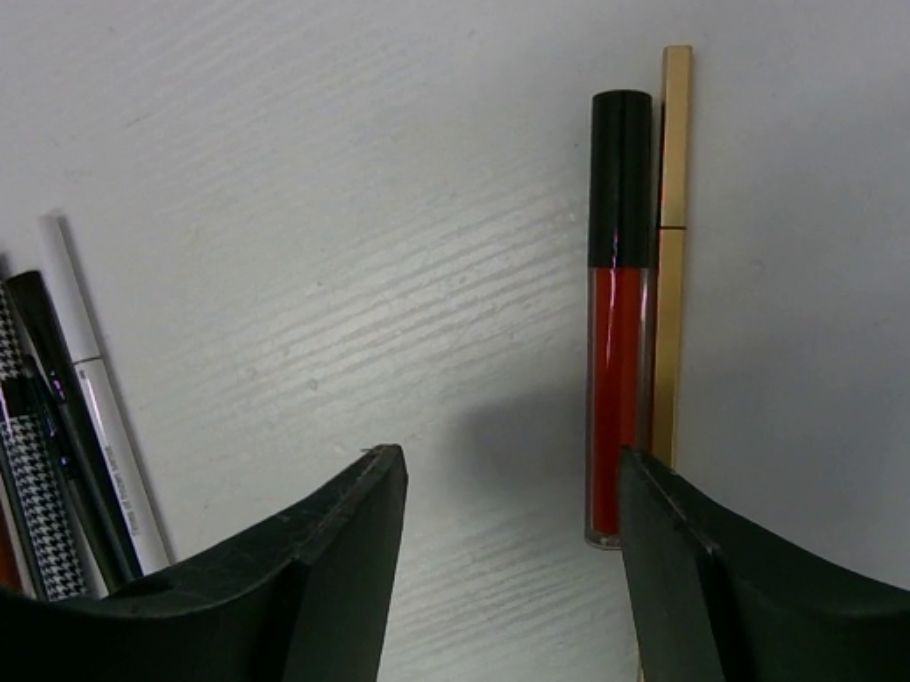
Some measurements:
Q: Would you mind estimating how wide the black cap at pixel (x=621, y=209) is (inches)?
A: 0.5 in.
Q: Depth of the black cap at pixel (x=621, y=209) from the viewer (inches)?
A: 6.0 in.
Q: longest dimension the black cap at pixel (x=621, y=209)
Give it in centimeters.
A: 3.8 cm.
